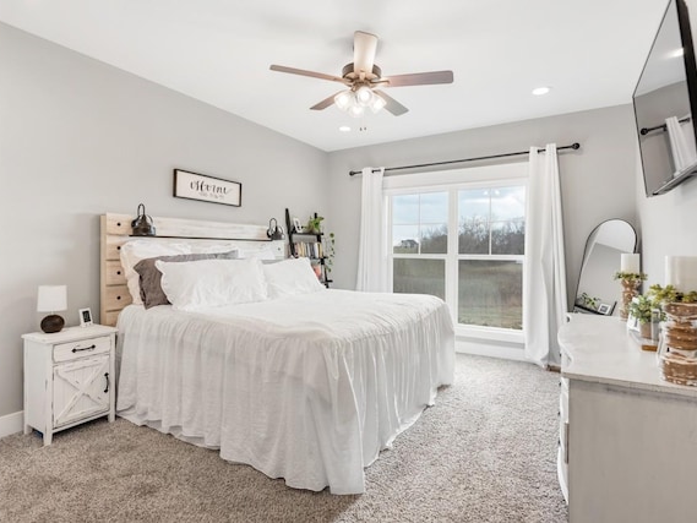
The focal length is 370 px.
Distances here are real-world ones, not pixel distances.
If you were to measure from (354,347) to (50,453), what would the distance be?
1.92m

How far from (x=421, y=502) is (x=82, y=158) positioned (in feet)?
10.5

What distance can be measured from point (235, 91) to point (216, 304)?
6.53 ft

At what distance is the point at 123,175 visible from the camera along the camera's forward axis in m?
3.04

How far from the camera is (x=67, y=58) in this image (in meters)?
2.71

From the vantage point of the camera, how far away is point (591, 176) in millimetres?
3747

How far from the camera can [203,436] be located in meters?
2.29

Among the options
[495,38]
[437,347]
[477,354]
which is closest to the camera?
[495,38]

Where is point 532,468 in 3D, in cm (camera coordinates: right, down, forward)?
(104, 117, 207)

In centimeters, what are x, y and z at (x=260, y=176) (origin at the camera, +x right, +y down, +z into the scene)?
(-103, -99, 434)

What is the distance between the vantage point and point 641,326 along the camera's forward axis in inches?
72.0

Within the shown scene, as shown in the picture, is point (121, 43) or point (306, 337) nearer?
point (306, 337)

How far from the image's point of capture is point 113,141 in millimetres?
2971

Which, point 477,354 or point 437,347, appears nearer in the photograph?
point 437,347

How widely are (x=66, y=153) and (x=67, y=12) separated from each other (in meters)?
0.90

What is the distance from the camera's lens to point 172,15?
7.63 feet

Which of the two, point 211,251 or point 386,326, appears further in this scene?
point 211,251

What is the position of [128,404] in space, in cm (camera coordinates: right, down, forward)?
(-159, 103, 268)

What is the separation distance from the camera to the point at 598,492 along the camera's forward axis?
4.27 feet

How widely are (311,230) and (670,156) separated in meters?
3.72

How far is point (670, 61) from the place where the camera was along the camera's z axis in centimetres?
157

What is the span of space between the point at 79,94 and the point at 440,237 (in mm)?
3869

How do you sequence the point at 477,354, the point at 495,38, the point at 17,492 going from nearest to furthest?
the point at 17,492 → the point at 495,38 → the point at 477,354
